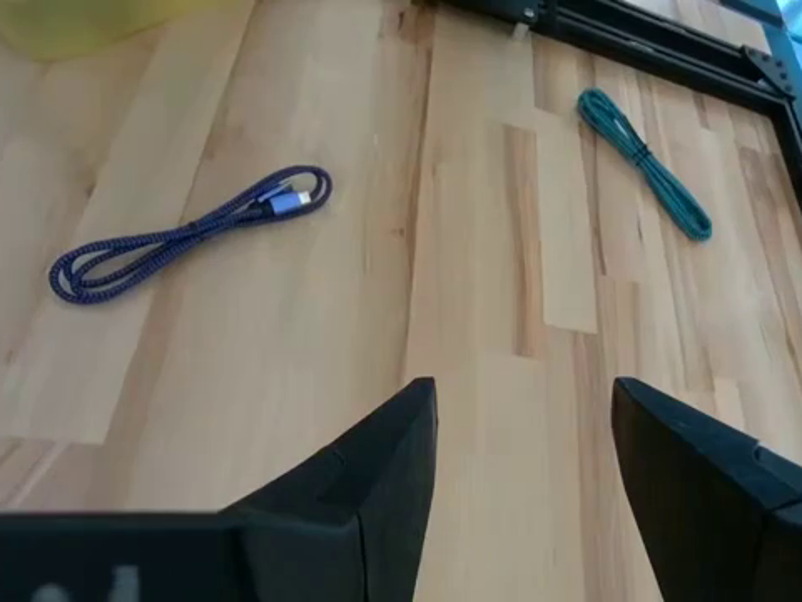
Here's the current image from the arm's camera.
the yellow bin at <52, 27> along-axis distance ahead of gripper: 257 mm.
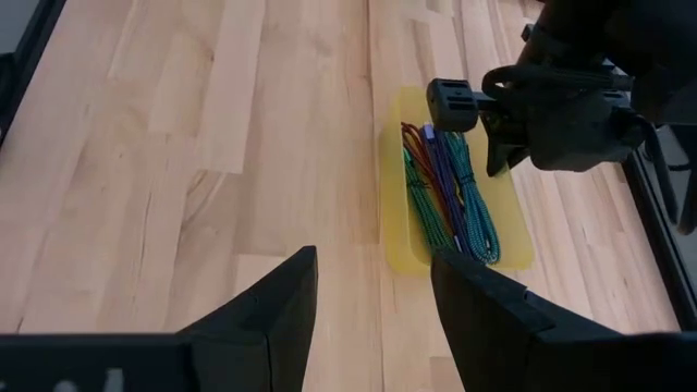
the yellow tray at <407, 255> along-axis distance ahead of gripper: 219 mm.
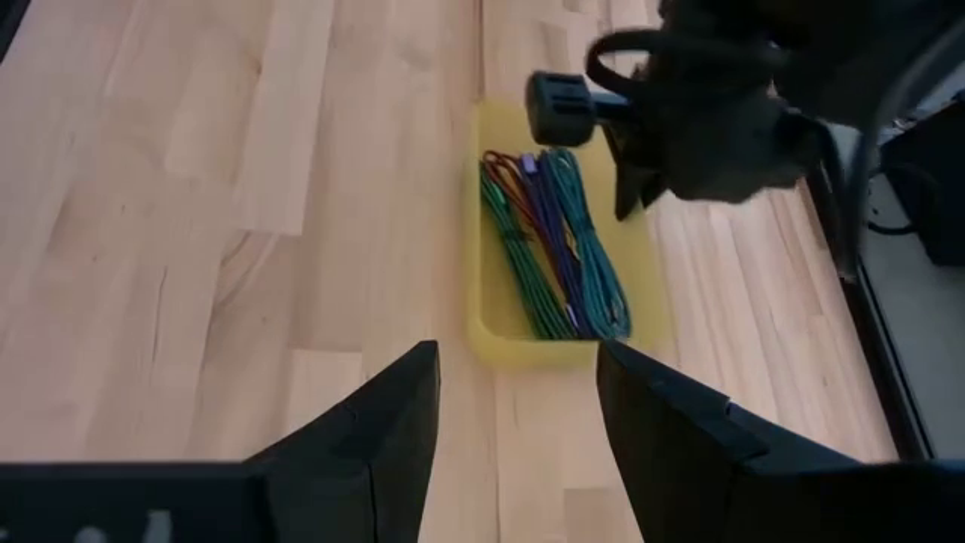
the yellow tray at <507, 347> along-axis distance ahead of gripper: 216 mm.
